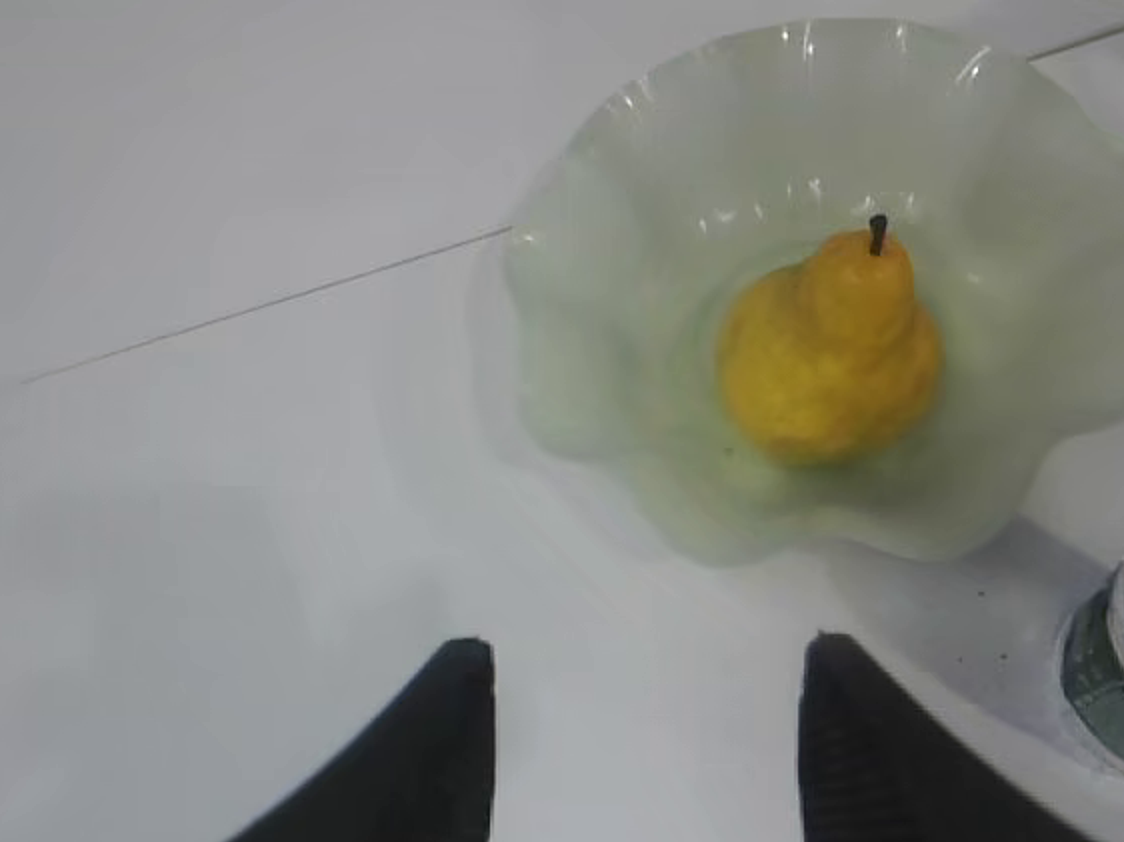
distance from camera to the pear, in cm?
30.9 cm

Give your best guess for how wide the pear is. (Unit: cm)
7.3 cm

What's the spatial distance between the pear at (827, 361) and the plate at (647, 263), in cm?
11.5 cm

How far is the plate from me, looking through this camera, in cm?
39.8 cm

